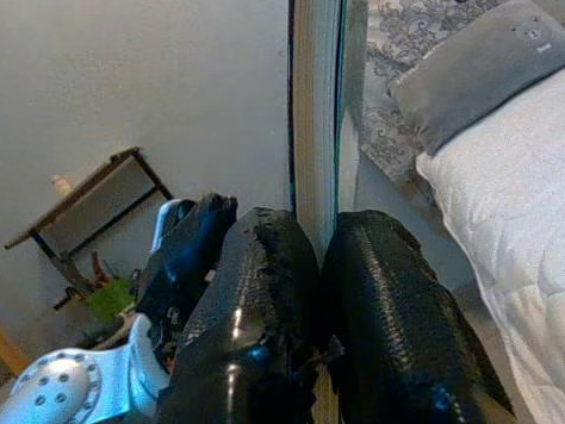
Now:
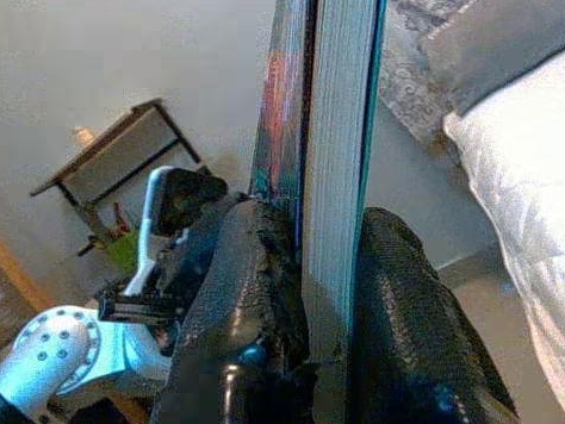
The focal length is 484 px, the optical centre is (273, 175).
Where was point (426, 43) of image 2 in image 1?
[394, 88]
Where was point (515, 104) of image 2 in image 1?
[481, 142]
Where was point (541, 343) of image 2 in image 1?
[521, 373]
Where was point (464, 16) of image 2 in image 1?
[428, 61]
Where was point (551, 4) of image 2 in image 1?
[507, 49]
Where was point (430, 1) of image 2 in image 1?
[396, 49]
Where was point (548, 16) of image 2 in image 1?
[506, 60]
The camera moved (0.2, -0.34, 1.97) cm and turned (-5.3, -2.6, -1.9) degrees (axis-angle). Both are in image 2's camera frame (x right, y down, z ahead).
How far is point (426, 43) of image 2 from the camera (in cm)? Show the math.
Match in image 1: (394, 88)
Lens distortion: small
With the camera's turn undone = (394, 88) rotated by (5.3, 2.6, 1.9) degrees = (424, 44)
Parallax in x = 424 − 426 = -2 px, too small to triangulate
Depth by eye ≈ 124.9 cm
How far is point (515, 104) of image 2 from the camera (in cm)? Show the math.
Match in image 1: (481, 142)
Lens distortion: small
With the camera's turn undone = (481, 142) rotated by (5.3, 2.6, 1.9) degrees = (512, 103)
Parallax in x = 512 − 515 = -3 px, too small to triangulate
Depth by eye ≈ 98.8 cm
